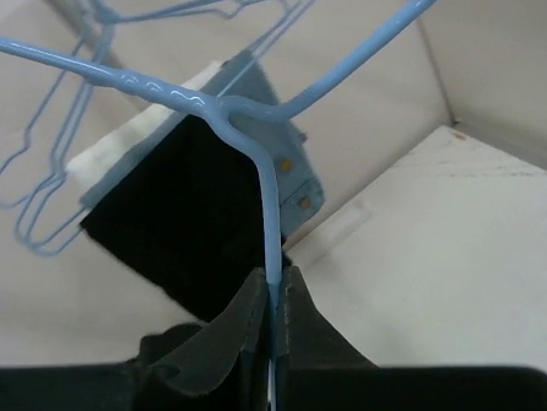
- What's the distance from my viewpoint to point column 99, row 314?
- 81.6 centimetres
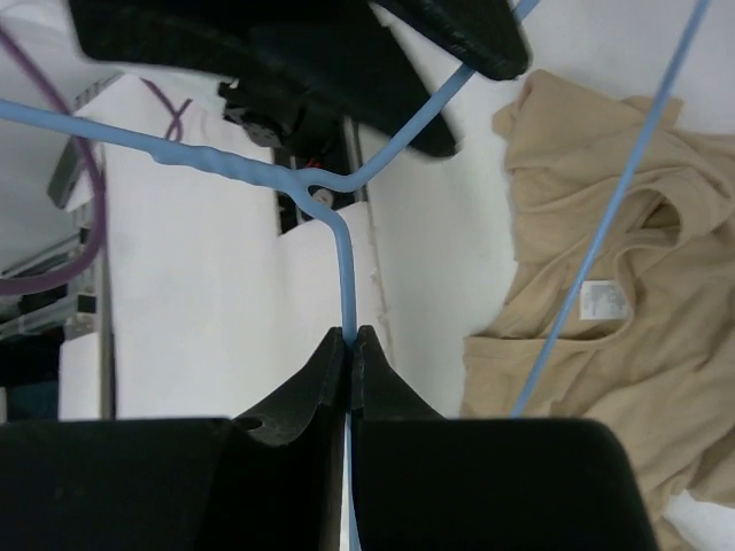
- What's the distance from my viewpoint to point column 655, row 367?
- 31.8 centimetres
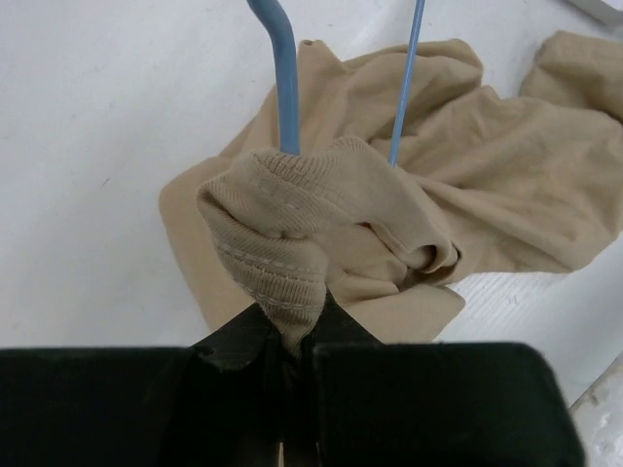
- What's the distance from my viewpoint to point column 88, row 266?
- 33.0 centimetres
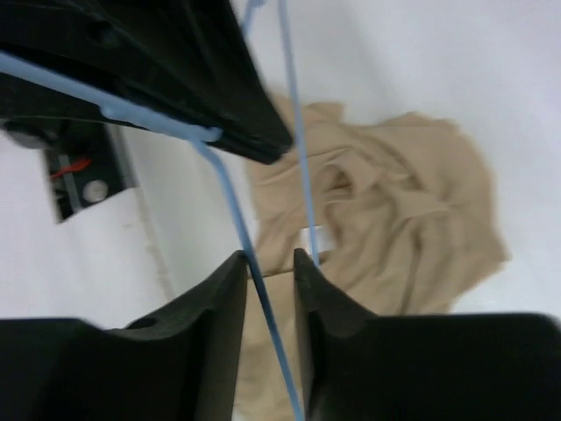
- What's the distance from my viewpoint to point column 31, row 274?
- 47.6 centimetres
